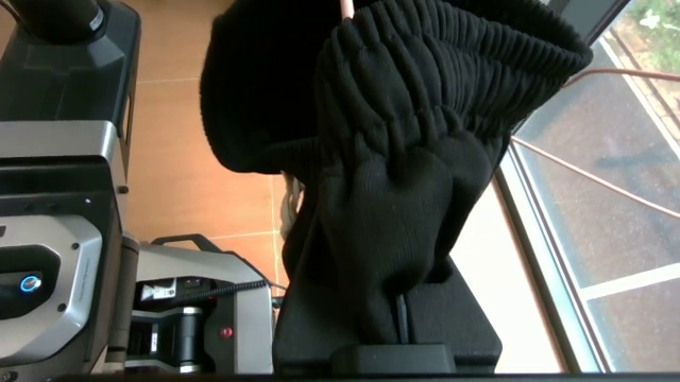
> Order the spot at pixel (274,258) and the spot at pixel (202,366) by distance to the camera: which is closest? Answer in JSON.
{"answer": "spot at pixel (202,366)"}
> Order the spot at pixel (150,127) and the spot at pixel (611,328) by distance to the camera: which is closest? Answer in JSON.
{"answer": "spot at pixel (611,328)"}
> What depth does the camera see the spot at pixel (565,106) at? [centimeters] Answer in JSON.
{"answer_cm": 122.6}
> Give the 3D distance separating the spot at pixel (565,106) and the spot at pixel (274,258). [centimeters] Answer in JSON.
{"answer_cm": 118.6}
> Quick one: depth of the spot at pixel (192,248)? [centimeters] Answer in JSON.
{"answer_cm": 106.9}
